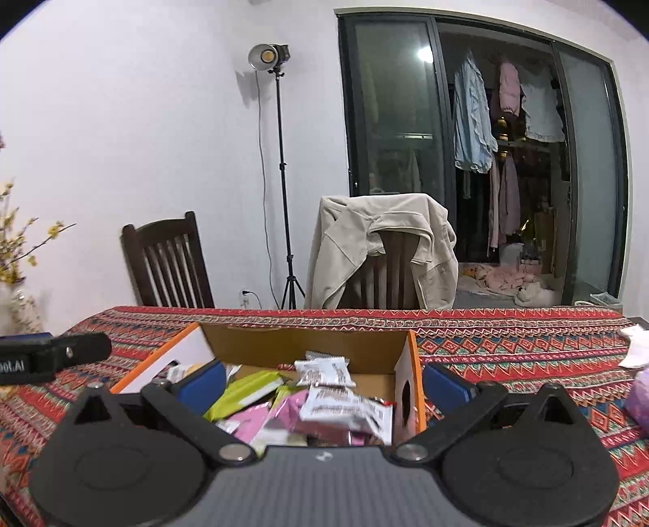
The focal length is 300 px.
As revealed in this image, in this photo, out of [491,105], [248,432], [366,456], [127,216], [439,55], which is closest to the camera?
[366,456]

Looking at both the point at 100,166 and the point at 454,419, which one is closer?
the point at 454,419

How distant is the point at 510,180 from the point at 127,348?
3375 millimetres

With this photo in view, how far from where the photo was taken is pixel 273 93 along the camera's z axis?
1.527 metres

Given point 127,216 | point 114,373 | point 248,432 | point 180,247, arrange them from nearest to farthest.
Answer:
1. point 248,432
2. point 114,373
3. point 127,216
4. point 180,247

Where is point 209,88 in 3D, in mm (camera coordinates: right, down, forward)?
(-575, -1011, 1161)

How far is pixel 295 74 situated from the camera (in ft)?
4.961

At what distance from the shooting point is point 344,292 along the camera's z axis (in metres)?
1.199

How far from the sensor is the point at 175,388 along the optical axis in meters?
0.091

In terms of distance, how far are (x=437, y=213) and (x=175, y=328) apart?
36.50 inches

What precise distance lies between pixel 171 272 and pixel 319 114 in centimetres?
130.1

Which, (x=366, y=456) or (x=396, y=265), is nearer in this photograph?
(x=366, y=456)

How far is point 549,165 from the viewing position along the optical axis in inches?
106.92

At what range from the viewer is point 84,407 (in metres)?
0.062

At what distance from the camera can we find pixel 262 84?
149.9cm

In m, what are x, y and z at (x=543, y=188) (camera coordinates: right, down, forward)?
(2.680, -1.282, 2.823)

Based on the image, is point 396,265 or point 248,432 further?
point 396,265

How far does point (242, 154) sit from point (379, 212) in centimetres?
92.8

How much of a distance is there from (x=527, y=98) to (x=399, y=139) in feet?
5.116

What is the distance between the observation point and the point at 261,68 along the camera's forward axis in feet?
4.465

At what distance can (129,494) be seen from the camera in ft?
0.116

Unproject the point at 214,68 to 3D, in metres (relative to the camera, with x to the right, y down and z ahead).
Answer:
(-0.578, -1.170, 1.165)

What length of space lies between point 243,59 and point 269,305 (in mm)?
1622
